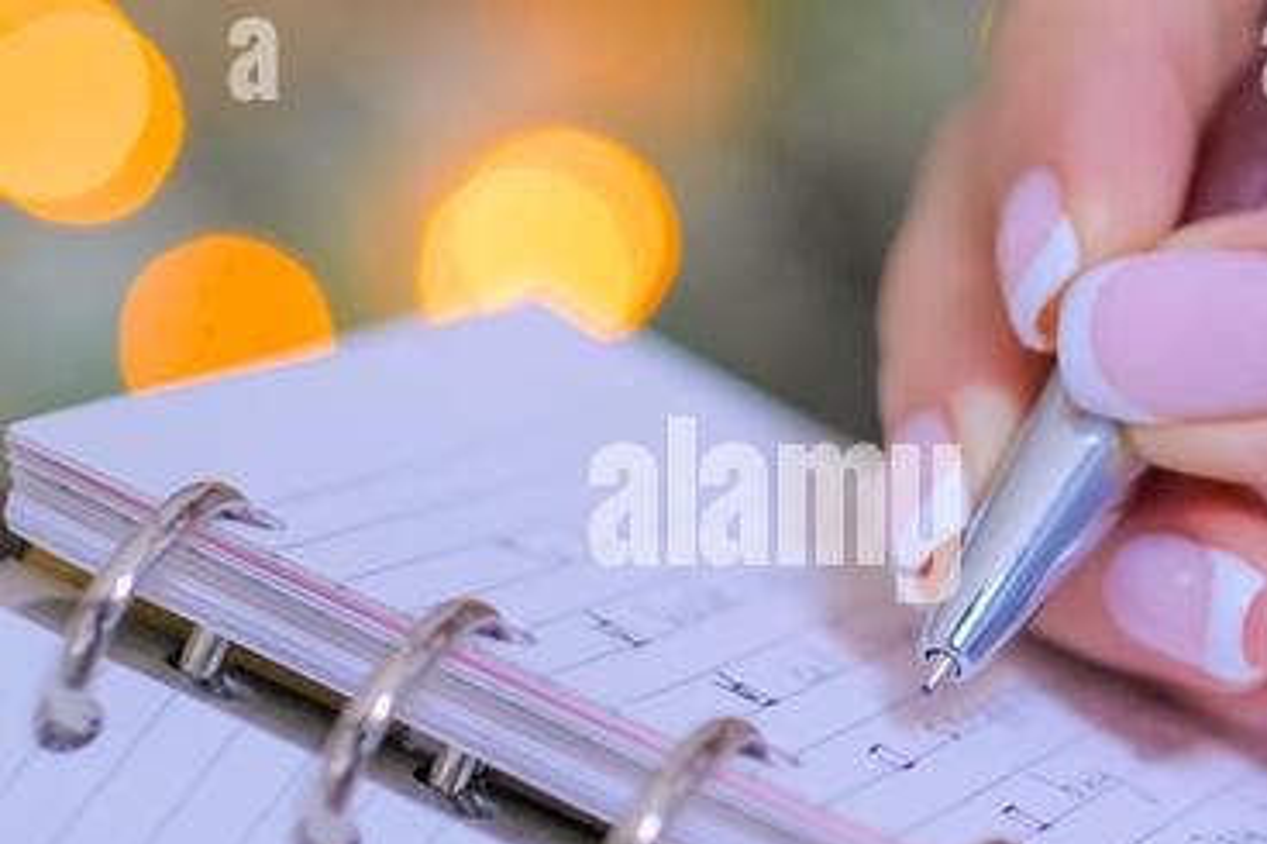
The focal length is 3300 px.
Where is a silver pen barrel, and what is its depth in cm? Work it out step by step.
Pixel: (1031, 532)
Endpoints: (931, 690), (1103, 418)
Span in pixels = √((1103 - 931)² + (690 - 418)²) = 322 px
True span ≈ 2.0 cm
Depth = focal length · true span / span in pixels = 3300 · 2.0 / 322 = 20.5 cm
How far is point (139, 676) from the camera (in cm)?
19.4
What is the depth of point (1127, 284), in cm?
20.6
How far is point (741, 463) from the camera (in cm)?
24.0
